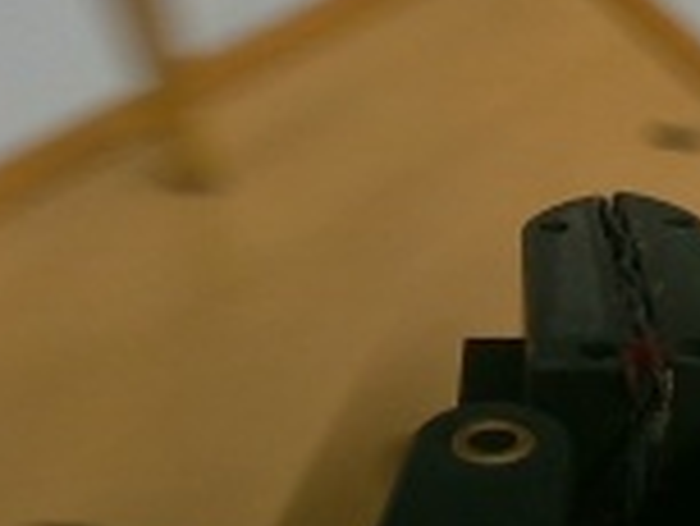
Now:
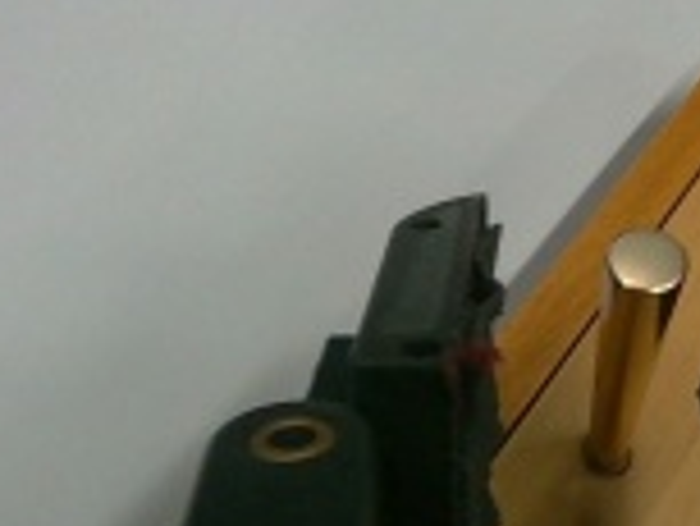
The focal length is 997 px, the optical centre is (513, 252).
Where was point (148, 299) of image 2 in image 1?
out of view
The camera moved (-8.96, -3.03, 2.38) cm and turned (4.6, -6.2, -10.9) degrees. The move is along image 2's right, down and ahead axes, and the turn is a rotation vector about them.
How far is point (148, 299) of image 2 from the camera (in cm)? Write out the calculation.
Match in image 1: out of view, so can't triangulate
Depth by eye: about 15.5 cm
